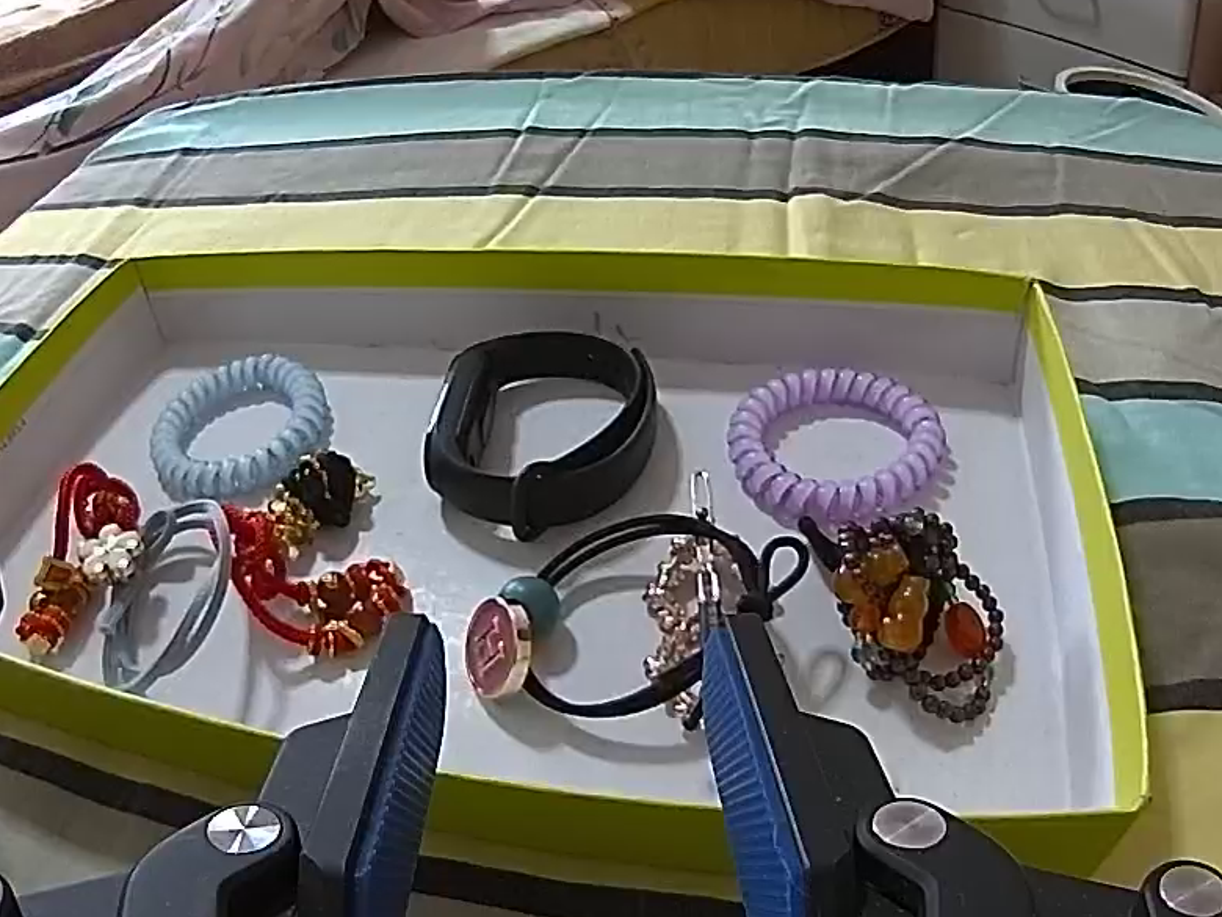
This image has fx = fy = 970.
- the black wristband seen at (586, 478) depth: 22 cm
- the teal bead seen at (525, 593) depth: 20 cm
- required jaw opening for the black wristband seen at (586, 478): 5 cm
